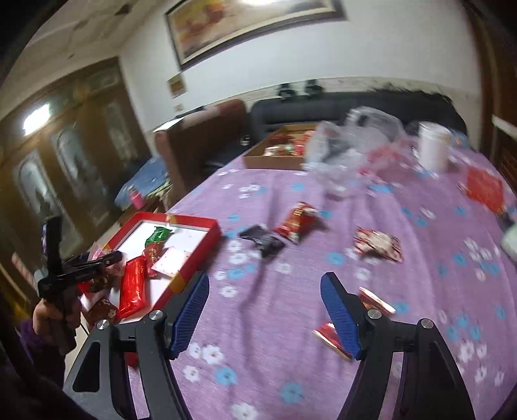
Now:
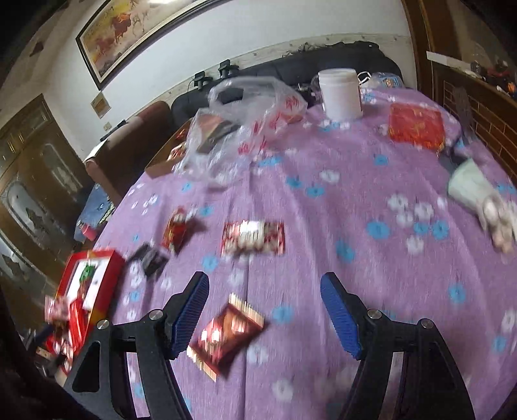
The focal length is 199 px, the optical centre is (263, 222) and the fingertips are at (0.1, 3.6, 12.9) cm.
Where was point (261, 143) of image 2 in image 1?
[375, 170]
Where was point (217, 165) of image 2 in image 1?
[341, 176]
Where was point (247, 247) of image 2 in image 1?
[378, 251]
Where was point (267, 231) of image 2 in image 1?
[393, 243]
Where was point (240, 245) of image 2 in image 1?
[372, 249]
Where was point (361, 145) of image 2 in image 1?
[447, 195]
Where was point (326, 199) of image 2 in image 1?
[428, 230]
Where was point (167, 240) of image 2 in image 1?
[289, 229]
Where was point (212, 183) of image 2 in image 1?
[333, 191]
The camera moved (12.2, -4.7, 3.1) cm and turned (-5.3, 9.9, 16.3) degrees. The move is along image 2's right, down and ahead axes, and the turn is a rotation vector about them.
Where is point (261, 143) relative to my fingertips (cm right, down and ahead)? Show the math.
In image 1: (375, 170)
Lens distortion: too large to triangulate
Estimated depth: about 30.7 cm
Right of the camera: about -0.4 cm
Down from the camera: about -13.0 cm
Offset = (right, down, depth) - fingertips = (-0.4, -13.0, 30.7) - (0.1, 3.6, 12.9) = (-0.5, -16.6, 17.8) cm
Between the fingers? no
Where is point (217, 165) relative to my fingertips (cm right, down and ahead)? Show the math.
In image 1: (341, 176)
Lens distortion: too large to triangulate
Estimated depth: about 30.9 cm
Right of the camera: about -7.6 cm
Down from the camera: about -9.4 cm
Offset = (right, down, depth) - fingertips = (-7.6, -9.4, 30.9) - (0.1, 3.6, 12.9) = (-7.7, -13.0, 18.0) cm
Between the fingers? no
